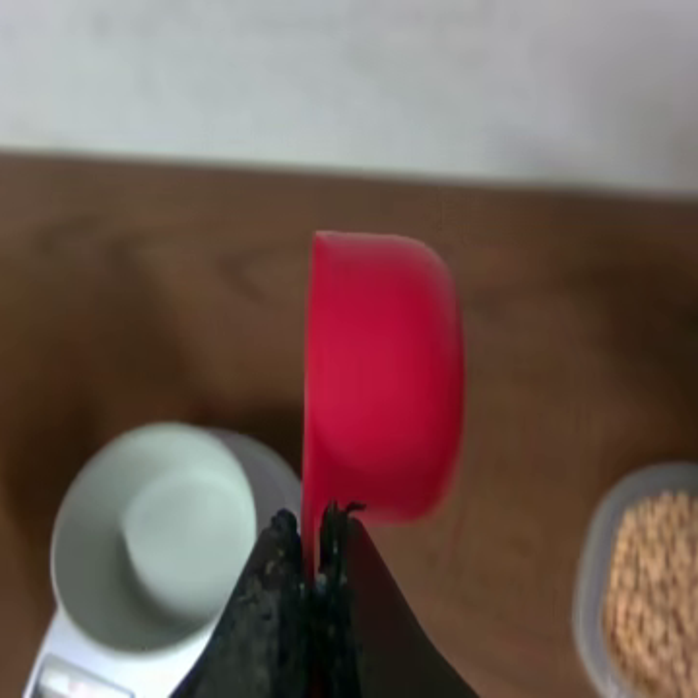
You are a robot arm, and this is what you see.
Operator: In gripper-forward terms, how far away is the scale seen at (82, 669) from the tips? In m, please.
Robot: 0.188 metres ahead.
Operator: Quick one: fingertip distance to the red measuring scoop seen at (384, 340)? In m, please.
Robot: Around 0.040 metres, I'd say.
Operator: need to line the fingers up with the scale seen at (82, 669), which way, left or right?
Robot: I'd say left.
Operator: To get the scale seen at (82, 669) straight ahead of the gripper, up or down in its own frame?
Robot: Move down.
